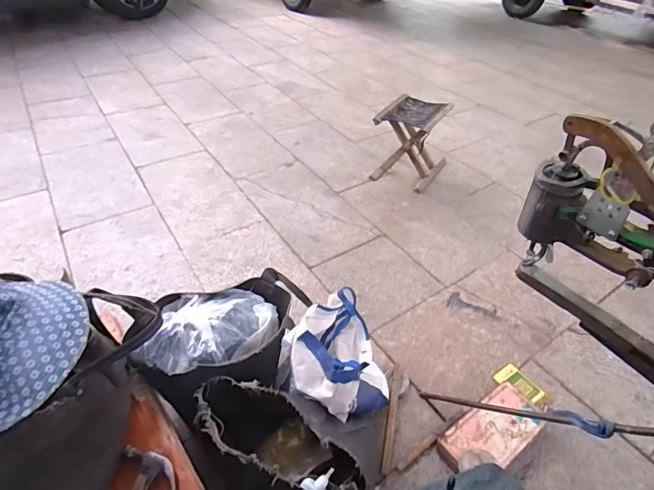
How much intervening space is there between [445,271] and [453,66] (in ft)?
5.403

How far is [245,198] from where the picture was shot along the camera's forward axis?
4.618 ft

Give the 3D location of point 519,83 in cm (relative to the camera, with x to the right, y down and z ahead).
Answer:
(107.5, -89.7, 212.7)

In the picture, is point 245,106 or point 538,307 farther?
point 245,106

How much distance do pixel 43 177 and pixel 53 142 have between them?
228 millimetres

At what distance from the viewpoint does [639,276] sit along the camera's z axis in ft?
1.338

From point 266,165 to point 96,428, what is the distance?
1148 millimetres

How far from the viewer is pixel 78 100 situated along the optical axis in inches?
76.52

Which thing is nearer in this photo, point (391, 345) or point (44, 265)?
point (391, 345)

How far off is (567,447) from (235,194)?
46.82 inches

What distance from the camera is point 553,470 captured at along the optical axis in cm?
74.8

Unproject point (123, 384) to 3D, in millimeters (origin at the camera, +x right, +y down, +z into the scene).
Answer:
(-297, 207, 614)

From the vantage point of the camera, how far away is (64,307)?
20.00 inches

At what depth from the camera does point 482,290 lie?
109.0 centimetres

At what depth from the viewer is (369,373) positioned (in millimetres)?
857

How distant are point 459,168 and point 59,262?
1.368 meters

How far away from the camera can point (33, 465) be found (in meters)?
0.458

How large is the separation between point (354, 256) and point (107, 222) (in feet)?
2.639

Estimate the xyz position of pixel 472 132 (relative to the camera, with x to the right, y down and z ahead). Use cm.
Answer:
(66.0, -51.0, 175.0)

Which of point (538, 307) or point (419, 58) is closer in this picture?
point (538, 307)

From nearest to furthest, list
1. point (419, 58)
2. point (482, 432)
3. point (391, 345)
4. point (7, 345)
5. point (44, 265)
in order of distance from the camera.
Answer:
point (7, 345) < point (482, 432) < point (391, 345) < point (44, 265) < point (419, 58)

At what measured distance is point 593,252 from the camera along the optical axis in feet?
1.508

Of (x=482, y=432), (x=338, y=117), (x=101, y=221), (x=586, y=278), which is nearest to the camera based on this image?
(x=482, y=432)
